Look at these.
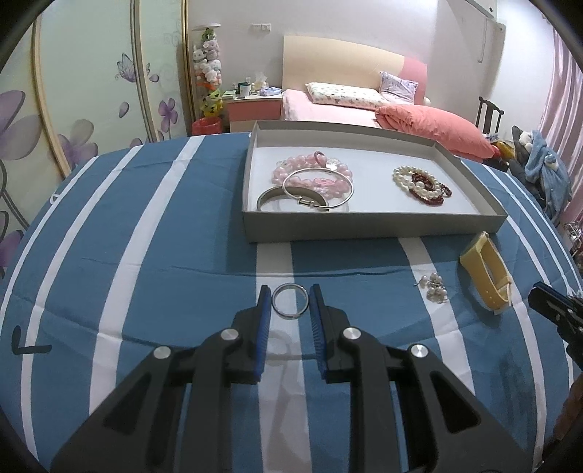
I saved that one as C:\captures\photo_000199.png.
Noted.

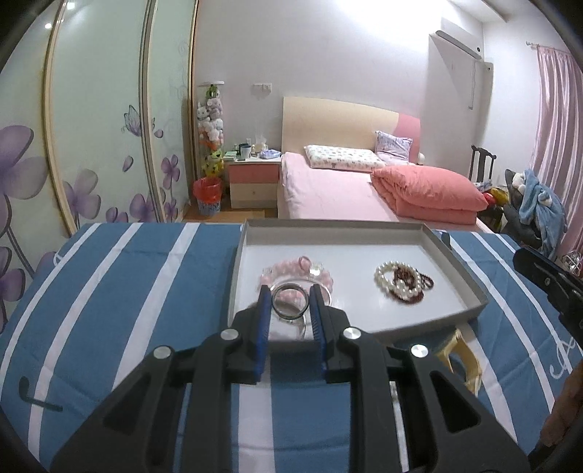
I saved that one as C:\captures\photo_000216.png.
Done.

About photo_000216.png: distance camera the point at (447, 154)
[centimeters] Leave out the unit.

213.4

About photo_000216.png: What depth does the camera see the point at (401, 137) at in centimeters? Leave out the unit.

196.2

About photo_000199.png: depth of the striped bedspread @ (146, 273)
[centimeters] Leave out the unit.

15.7

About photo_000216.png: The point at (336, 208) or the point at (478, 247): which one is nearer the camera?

point at (478, 247)

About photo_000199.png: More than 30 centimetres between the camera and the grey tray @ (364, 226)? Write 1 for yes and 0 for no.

0

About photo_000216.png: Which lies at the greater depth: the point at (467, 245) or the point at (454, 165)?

point at (454, 165)

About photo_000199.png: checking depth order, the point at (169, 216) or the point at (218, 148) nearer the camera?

point at (169, 216)

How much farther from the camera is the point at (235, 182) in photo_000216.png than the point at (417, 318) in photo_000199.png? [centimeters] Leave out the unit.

173.4

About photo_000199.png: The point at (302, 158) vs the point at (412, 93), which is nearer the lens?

point at (302, 158)

